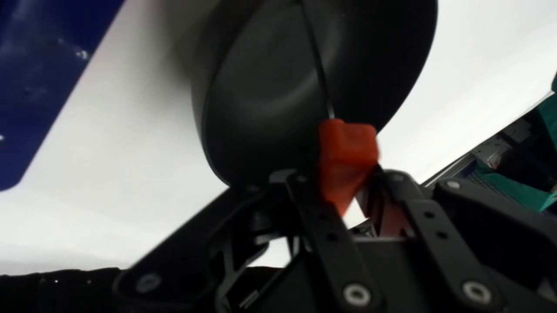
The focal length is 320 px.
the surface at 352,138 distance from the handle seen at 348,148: 7mm
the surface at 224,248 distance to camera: 100mm
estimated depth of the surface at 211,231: 95mm
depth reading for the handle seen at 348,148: 125mm
